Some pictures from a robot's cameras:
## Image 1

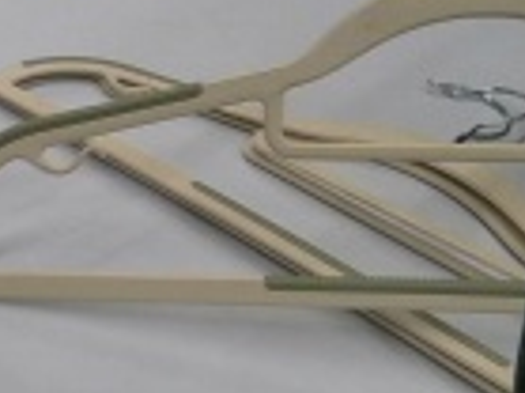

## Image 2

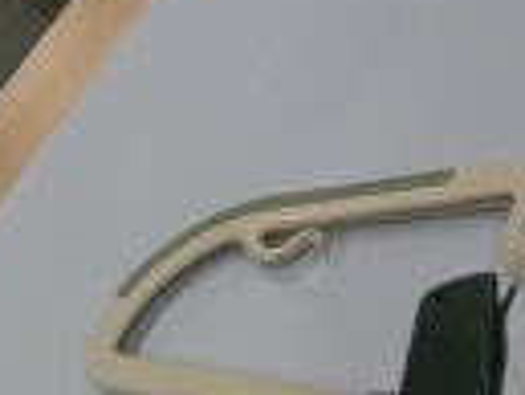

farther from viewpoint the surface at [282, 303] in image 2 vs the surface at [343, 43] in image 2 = surface at [343, 43] in image 2
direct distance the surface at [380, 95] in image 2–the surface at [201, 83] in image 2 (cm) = 8.7
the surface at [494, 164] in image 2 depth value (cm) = 25.7
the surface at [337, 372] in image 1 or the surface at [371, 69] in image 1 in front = surface at [337, 372] in image 1
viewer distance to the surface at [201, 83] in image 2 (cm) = 36.7
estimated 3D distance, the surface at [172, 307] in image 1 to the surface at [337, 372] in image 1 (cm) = 6.8
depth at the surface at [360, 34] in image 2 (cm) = 33.2
